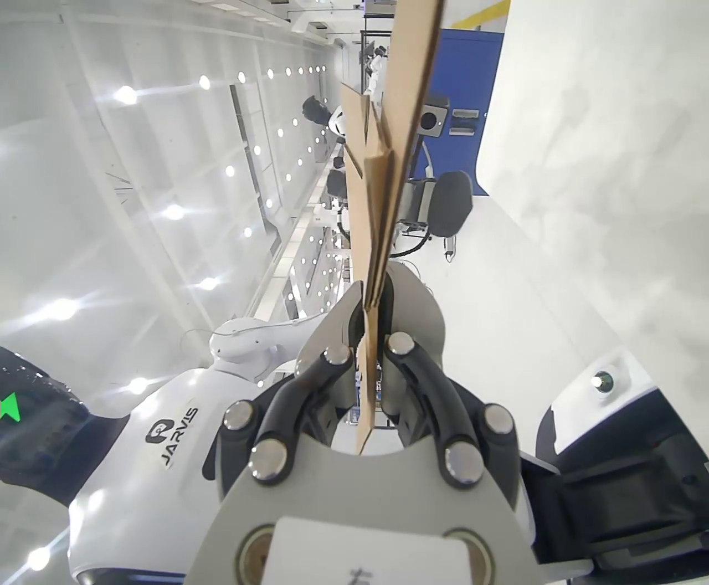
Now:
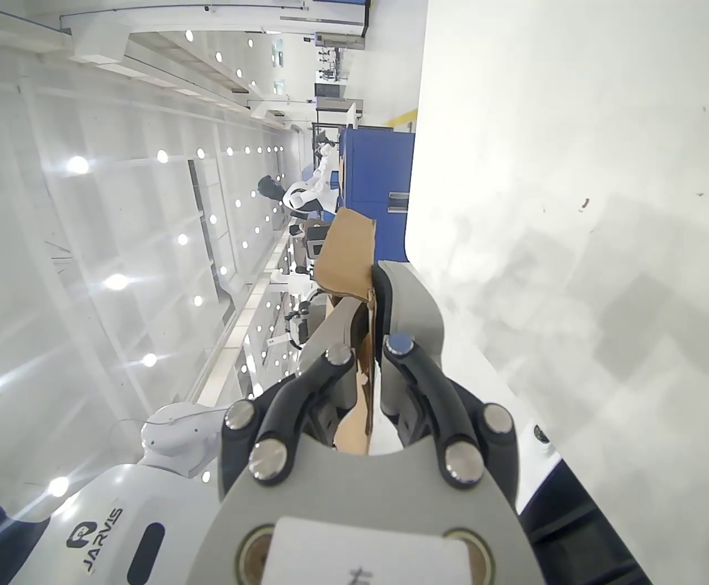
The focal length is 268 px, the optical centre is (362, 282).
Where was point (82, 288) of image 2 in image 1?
[144, 217]
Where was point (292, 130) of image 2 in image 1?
[336, 45]
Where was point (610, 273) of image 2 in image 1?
out of view
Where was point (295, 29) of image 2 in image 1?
out of view
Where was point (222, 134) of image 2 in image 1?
[262, 54]
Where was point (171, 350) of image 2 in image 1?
[227, 276]
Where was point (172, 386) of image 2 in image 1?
[229, 309]
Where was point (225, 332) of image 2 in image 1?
[273, 263]
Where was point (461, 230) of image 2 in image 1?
[572, 138]
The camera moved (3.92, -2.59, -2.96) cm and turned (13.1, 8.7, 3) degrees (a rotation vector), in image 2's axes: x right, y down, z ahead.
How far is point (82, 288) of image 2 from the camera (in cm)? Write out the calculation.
Match in image 1: (144, 217)
Lens distortion: too large to triangulate
Depth: about 317.8 cm
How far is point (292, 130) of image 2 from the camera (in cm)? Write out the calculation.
Match in image 1: (336, 45)
Lens distortion: too large to triangulate
Depth: about 722.5 cm
